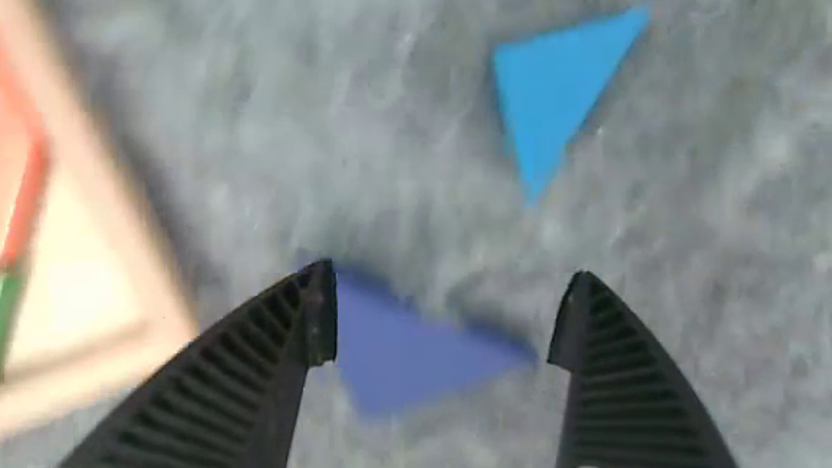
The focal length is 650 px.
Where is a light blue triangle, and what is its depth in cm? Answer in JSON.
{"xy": [559, 86], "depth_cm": 14.6}
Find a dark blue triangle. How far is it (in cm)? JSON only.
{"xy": [408, 356], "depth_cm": 16.7}
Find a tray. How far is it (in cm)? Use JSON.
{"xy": [92, 181], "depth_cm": 15.3}
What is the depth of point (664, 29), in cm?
14.8
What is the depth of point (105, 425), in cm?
8.4
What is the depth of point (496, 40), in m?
0.147
